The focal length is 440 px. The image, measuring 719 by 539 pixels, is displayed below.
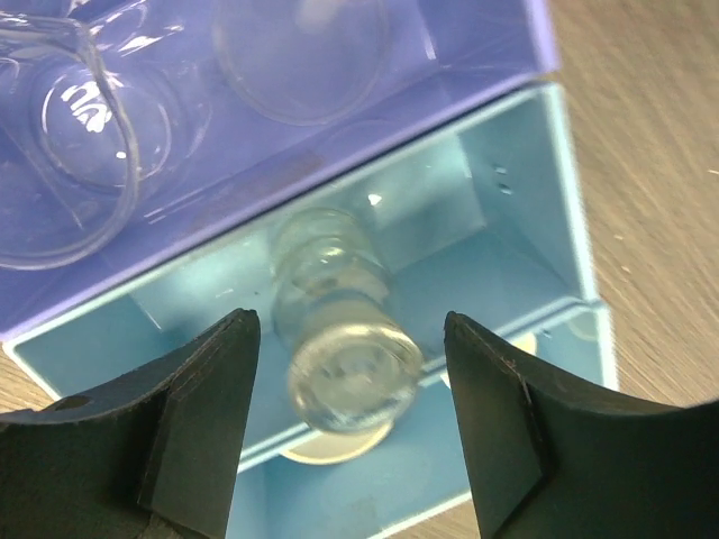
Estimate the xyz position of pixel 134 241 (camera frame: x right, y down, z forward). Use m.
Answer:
(-0.069, -0.009, 0.134)

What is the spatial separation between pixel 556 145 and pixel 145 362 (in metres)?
0.168

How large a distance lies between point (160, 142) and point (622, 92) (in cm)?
20.3

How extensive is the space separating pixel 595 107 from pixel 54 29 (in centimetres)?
20.6

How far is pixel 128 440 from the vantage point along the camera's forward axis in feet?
0.218

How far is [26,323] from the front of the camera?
0.117m

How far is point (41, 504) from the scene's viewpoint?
53 millimetres

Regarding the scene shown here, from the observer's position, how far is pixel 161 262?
119 millimetres

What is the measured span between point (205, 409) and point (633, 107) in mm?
221

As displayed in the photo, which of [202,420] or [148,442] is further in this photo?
[202,420]

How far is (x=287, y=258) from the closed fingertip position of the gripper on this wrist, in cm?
4.1

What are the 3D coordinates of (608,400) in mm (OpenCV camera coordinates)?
(43, 22, 76)

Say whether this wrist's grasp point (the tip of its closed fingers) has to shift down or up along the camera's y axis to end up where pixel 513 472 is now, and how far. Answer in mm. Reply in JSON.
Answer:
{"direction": "down", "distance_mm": 22}

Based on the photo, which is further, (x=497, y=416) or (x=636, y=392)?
(x=636, y=392)

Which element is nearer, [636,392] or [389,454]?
[389,454]

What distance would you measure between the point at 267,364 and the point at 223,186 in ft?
0.253

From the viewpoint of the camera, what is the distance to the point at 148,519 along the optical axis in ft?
0.245

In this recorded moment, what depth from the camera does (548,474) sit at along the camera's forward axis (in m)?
0.072

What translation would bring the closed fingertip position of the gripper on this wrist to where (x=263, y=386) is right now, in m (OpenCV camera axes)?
(-0.036, 0.028, 0.028)

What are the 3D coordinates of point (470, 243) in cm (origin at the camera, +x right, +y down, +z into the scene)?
(5.1, -1.3, 20.3)

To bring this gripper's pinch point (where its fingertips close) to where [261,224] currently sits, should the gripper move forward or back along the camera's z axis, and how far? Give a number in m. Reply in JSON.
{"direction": "back", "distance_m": 0.030}

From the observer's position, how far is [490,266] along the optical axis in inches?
7.15

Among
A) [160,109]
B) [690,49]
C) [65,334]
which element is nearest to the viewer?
[65,334]

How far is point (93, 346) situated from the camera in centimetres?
15.2

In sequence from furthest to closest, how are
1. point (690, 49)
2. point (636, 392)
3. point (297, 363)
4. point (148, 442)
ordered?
1. point (636, 392)
2. point (690, 49)
3. point (297, 363)
4. point (148, 442)

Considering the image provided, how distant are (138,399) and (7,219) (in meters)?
0.090

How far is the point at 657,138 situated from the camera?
0.213m
